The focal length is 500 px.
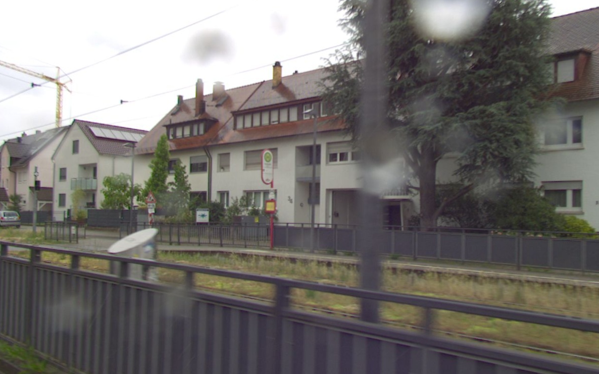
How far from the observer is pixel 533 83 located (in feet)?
63.8

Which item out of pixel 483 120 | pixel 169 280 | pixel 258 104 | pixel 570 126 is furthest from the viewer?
pixel 258 104

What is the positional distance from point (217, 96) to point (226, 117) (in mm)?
5482

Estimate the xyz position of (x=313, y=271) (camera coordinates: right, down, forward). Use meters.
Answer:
(0.37, 2.13, 13.02)

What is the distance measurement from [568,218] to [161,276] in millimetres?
17007

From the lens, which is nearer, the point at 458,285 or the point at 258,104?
the point at 458,285

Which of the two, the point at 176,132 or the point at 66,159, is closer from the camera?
the point at 176,132

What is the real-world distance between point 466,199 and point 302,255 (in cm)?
1110

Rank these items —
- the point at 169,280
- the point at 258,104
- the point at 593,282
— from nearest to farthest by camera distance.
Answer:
the point at 593,282
the point at 169,280
the point at 258,104

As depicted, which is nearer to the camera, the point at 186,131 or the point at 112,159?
the point at 186,131

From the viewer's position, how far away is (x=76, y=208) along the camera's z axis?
45.1 metres

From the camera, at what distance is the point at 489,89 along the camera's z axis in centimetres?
2205

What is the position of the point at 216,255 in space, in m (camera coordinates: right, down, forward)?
(-2.62, 2.12, 16.04)

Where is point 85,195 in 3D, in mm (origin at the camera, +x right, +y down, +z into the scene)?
(-22989, 938, 54398)

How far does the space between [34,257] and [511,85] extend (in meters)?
18.5

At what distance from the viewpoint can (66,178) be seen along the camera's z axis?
55.5m

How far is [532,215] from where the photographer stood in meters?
20.4

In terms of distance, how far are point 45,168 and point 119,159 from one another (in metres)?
15.8

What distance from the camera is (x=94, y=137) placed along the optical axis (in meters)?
53.4

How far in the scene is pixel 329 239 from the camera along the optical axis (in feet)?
52.9

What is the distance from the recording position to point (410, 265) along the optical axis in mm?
11756

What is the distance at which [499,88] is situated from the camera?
21246 mm

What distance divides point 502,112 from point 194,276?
1322 cm
